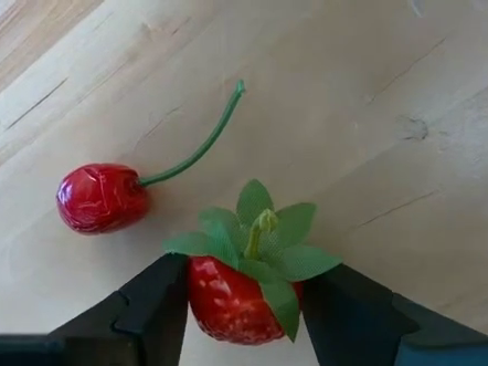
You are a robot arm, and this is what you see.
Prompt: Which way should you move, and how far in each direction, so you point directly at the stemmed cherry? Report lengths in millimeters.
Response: Just 42 millimetres left and 23 millimetres up.

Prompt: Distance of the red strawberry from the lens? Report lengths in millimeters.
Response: 88 millimetres.

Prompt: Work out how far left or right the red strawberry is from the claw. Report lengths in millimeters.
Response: It comes to 4 millimetres left.

